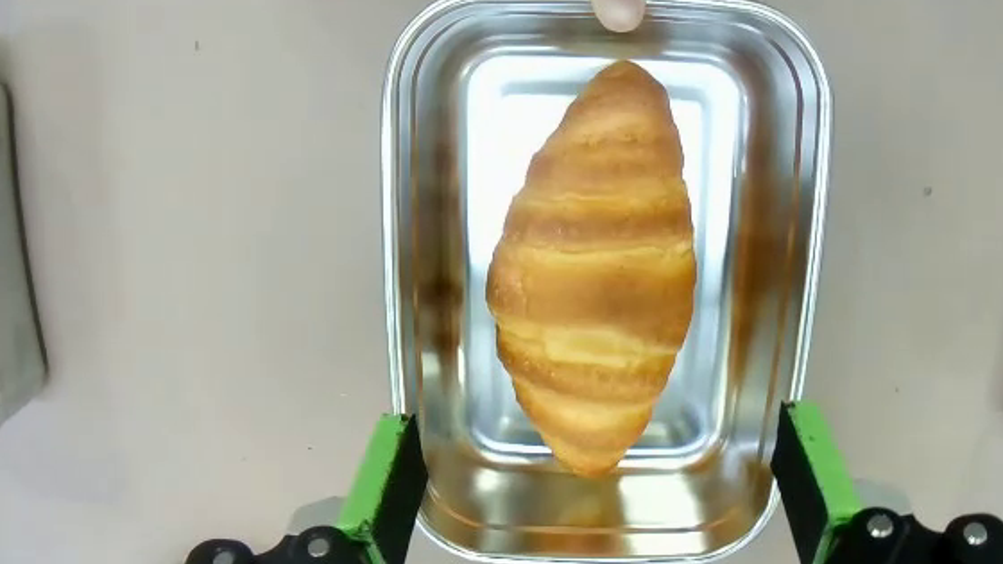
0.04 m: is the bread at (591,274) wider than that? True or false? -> True.
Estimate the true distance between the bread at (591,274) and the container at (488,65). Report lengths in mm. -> The distance is about 84 mm.
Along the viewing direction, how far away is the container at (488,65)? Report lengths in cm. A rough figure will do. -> I'd say 22 cm.
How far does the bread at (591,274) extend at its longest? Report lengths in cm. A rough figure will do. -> 12 cm or so.
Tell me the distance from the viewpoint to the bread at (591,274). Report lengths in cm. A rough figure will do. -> It's 19 cm away.
